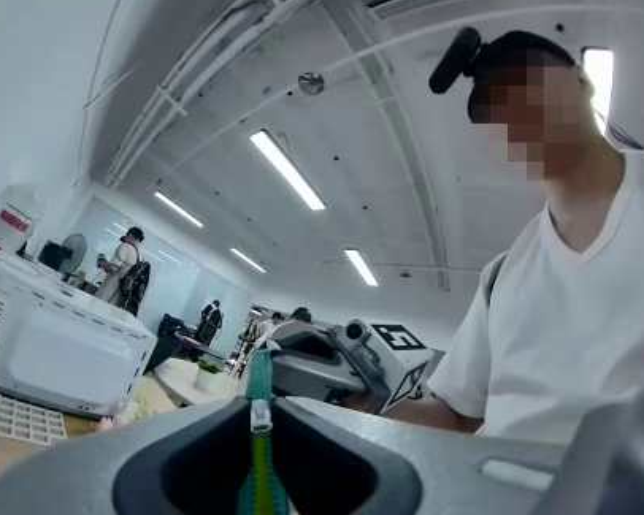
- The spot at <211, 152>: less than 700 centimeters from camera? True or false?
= True.
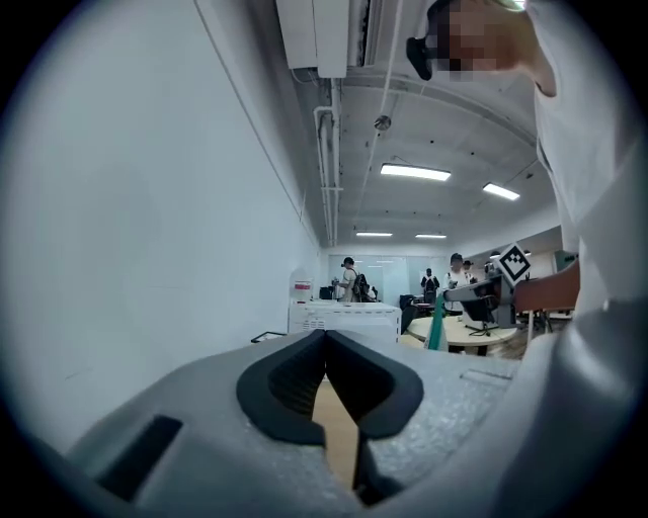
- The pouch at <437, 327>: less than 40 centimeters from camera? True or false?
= True.
